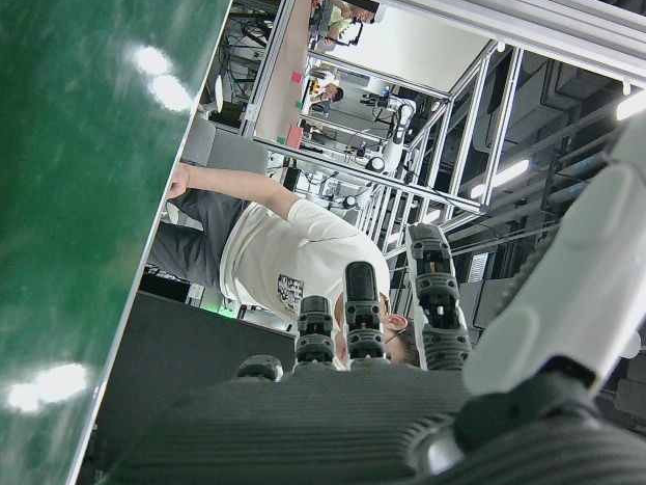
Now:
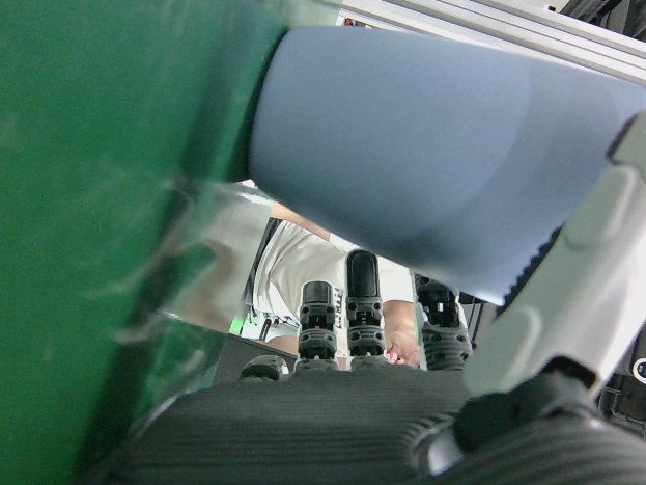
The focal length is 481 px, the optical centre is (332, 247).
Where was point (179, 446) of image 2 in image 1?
on the gripper
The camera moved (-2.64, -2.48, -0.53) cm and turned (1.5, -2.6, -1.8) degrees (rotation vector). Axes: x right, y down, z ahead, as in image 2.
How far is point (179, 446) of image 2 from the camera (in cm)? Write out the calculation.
Same point in image 1: it moves with the camera, so can't triangulate
Depth by eye: about 9.1 cm
